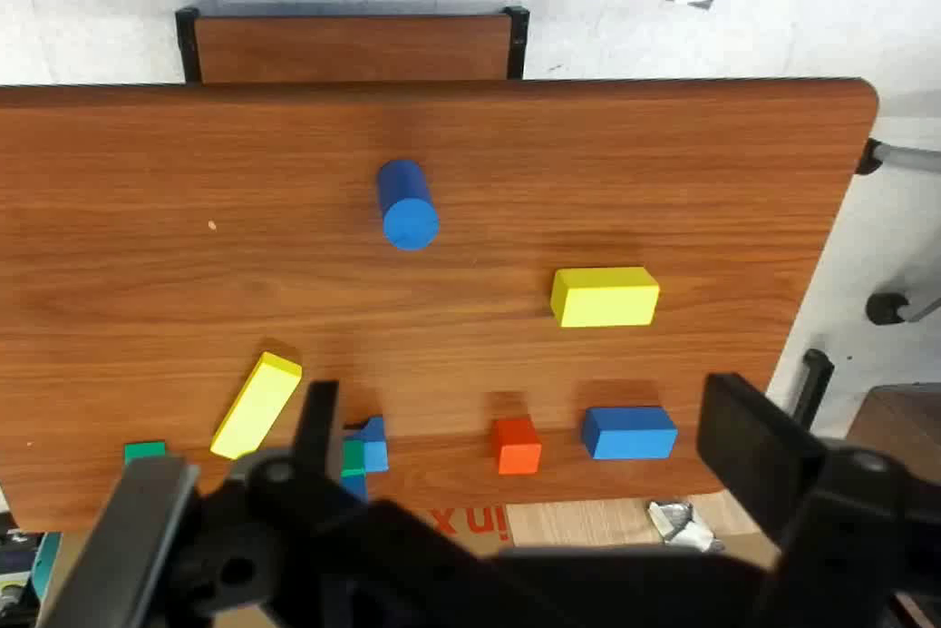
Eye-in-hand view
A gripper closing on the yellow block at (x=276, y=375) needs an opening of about 3.1 centimetres.
